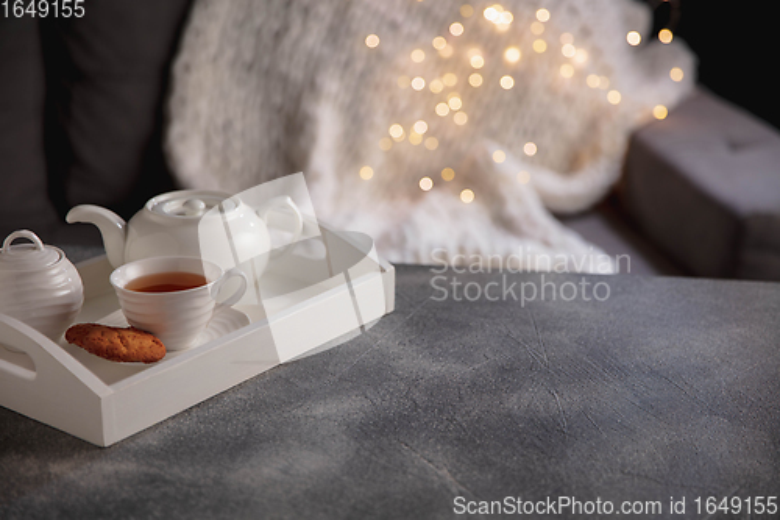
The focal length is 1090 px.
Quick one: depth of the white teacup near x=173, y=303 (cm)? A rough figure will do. 93 centimetres
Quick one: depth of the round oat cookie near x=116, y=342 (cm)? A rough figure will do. 92 centimetres
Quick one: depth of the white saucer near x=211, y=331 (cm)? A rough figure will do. 100 centimetres
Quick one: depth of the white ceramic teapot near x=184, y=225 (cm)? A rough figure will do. 103 centimetres
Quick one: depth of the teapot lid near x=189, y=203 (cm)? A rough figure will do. 105 centimetres
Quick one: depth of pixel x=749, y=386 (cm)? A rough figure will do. 99 centimetres
